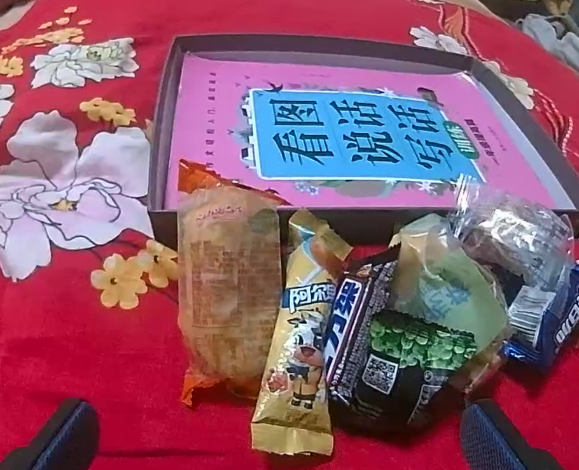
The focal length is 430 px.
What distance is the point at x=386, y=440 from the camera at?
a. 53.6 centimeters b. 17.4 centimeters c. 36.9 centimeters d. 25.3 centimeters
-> b. 17.4 centimeters
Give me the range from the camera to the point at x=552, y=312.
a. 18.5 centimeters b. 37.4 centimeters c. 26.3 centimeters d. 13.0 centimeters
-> a. 18.5 centimeters
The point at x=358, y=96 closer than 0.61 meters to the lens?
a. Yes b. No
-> a. Yes
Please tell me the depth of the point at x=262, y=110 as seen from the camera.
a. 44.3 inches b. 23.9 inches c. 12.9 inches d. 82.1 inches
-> c. 12.9 inches
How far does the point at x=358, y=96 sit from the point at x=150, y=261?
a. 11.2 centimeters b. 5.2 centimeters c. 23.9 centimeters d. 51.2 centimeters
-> c. 23.9 centimeters
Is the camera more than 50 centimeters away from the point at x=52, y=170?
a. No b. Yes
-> a. No
